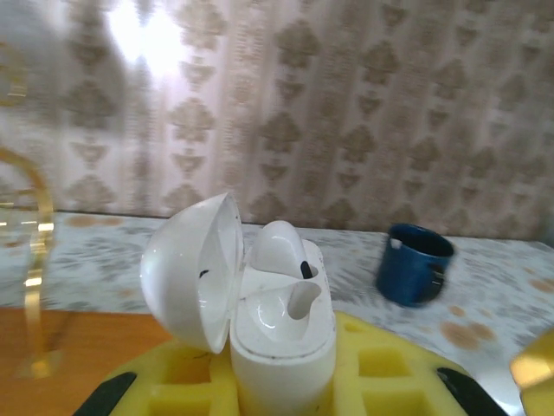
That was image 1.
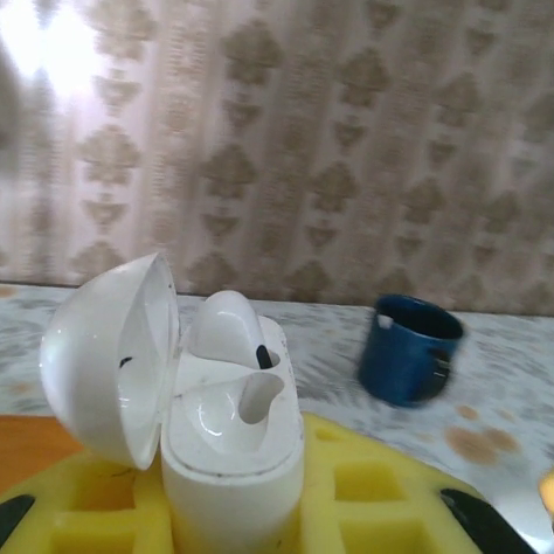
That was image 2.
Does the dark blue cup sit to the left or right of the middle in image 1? right
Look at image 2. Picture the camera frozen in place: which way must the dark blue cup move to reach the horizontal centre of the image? left
